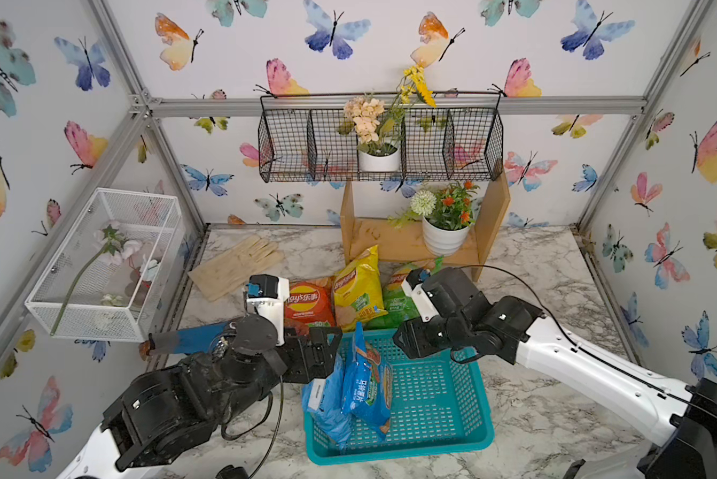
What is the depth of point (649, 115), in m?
0.96
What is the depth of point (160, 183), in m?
1.07
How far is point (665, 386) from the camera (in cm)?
44.6
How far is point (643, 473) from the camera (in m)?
0.49
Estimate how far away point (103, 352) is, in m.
0.85
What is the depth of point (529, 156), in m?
1.08
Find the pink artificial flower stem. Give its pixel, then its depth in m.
(115, 246), 0.761 m
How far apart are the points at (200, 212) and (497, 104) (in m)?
0.89
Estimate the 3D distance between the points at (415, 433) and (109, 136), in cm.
90.9
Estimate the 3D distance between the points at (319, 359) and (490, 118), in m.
0.73
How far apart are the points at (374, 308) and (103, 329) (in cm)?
50.7
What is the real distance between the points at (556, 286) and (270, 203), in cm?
85.3
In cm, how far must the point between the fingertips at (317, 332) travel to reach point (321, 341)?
9.7
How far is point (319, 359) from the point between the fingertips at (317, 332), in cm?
9.8
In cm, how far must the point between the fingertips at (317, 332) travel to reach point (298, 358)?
10.8
